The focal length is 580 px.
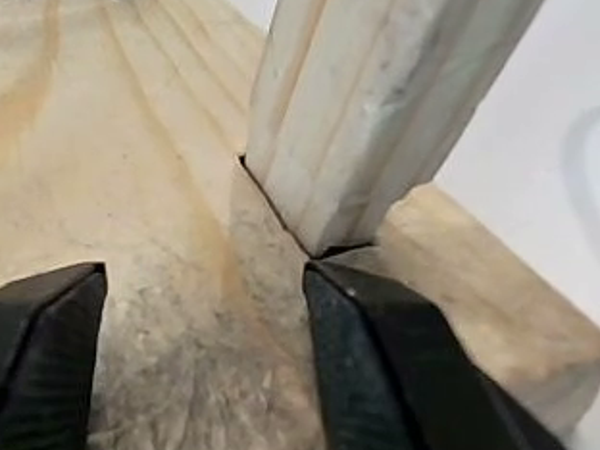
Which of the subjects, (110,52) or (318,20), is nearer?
(318,20)

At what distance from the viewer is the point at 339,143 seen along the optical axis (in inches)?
3.92

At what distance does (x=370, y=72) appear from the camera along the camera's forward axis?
0.296 feet

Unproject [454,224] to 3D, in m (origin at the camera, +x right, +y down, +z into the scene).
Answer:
(0.030, 0.000, 0.124)

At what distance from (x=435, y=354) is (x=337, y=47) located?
0.169 ft

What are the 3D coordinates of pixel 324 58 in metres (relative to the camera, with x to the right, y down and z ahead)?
(0.004, -0.027, 0.099)

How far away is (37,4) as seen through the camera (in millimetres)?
215

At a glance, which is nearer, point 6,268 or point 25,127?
point 6,268

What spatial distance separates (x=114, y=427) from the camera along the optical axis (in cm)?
8.7

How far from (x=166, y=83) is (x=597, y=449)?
5.42 inches

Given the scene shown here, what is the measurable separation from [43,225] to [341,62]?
0.07 m

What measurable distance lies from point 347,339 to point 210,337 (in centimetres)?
3.3

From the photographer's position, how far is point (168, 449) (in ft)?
0.28

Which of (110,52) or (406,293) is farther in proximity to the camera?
(110,52)

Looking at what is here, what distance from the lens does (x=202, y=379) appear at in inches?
3.72

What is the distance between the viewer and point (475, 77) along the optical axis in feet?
0.31

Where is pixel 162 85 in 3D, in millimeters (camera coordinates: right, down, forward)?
(-41, -42, 171)

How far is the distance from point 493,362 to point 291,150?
51mm

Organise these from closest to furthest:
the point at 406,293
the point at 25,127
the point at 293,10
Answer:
the point at 406,293 → the point at 293,10 → the point at 25,127

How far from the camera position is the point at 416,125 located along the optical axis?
9.5 cm

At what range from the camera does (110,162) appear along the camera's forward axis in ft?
0.46

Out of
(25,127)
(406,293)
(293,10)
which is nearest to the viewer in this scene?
(406,293)

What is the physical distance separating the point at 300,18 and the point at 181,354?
0.202 feet
